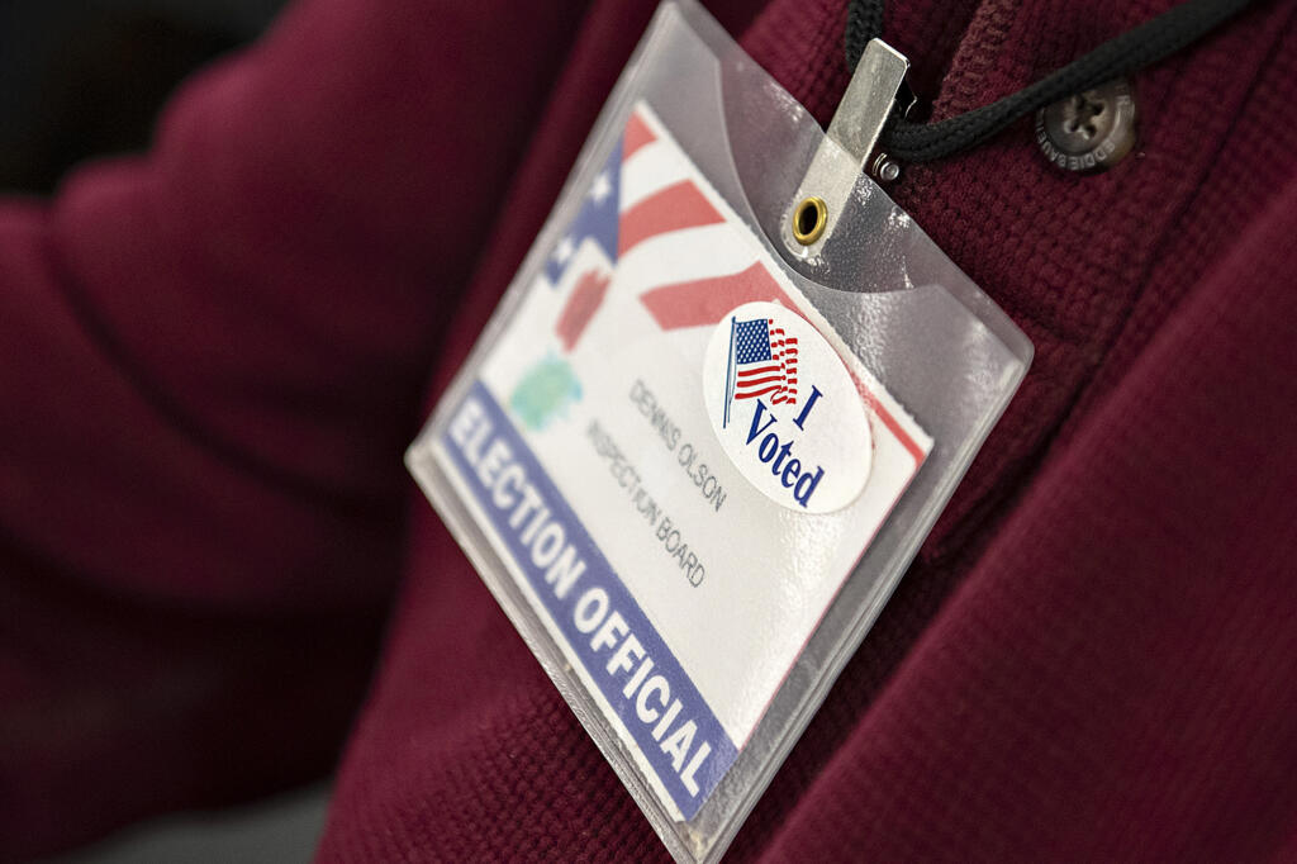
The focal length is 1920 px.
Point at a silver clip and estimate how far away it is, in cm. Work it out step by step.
Position in the image: (846, 148)
Edge pixels: (794, 255), (893, 50)
Apparent span = √((893 - 794)² + (255 - 50)²) = 228 px
True span ≈ 3.8 cm
Depth = focal length · true span / apparent span = 1920 · 3.8 / 228 = 32.0 cm
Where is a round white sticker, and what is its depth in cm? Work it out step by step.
Position in the image: (787, 409)
Edge pixels: (735, 311), (841, 507)
Apparent span = √((841 - 735)² + (507 - 311)²) = 223 px
True span ≈ 3.7 cm
Depth = focal length · true span / apparent span = 1920 · 3.7 / 223 = 31.9 cm
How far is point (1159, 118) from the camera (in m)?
0.30
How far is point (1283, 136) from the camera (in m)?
0.30
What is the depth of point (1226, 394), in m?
0.29
